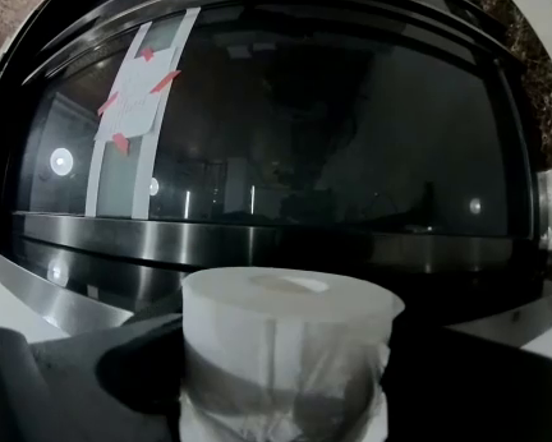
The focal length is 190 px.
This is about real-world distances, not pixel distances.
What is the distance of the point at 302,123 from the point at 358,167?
15.0cm

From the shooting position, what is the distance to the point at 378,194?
0.359 metres

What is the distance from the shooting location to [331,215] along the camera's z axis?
367 mm

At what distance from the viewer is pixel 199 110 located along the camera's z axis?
40.3 centimetres

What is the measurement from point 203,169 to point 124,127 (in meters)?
0.296

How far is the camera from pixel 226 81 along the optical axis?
1.310 feet

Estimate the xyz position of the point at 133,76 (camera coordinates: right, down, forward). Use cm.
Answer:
(-43.4, -43.6, 42.8)

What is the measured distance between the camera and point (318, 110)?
0.377m

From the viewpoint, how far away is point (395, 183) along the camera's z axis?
0.356 m

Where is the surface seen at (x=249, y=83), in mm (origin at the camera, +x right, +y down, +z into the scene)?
(-63, -320, 394)

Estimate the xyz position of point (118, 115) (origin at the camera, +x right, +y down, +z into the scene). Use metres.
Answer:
(-0.452, -0.300, 0.425)

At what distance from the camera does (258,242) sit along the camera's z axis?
368 mm

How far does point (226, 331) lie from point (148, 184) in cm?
47.0

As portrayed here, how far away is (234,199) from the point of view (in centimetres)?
38.7

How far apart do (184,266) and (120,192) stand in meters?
0.267

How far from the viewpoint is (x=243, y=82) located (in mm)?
395

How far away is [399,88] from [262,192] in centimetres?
41.5

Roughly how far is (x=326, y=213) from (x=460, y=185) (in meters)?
0.343
